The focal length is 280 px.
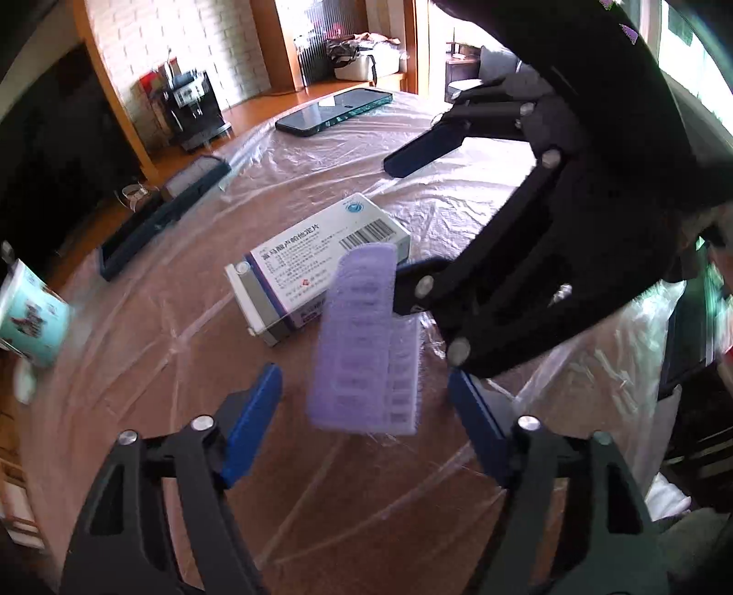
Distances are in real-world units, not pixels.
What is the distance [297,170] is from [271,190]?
1.19 inches

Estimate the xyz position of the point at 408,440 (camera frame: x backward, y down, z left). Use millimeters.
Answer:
(-108, 60, -19)

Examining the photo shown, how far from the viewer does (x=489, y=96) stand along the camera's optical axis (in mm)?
108

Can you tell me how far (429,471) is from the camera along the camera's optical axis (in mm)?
100

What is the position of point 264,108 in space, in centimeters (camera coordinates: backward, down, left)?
(-105.7, -90.8, 47.1)

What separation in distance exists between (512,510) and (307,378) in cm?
10.4

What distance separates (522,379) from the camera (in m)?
0.115

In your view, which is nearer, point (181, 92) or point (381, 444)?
point (381, 444)

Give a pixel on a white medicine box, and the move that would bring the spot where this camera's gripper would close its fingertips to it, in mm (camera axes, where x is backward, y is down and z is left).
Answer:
[321,266], offset (-8, -51, 21)

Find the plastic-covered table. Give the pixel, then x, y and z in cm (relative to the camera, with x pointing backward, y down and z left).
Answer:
(183, 366), at (-13.2, 3.8, 10.2)

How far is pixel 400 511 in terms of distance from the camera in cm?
9.2

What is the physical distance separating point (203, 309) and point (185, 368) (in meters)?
0.038

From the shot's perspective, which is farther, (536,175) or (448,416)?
(448,416)

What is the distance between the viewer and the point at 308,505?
9.5 cm

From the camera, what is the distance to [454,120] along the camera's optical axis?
124 millimetres

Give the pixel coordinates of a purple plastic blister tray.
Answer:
(362, 348)

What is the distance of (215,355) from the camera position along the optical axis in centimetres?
13.5

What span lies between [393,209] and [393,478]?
156 mm

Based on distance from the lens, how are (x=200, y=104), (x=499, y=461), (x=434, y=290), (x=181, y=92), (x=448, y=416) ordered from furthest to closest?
(x=200, y=104) > (x=181, y=92) > (x=448, y=416) > (x=434, y=290) > (x=499, y=461)

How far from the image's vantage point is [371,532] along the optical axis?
0.087 metres
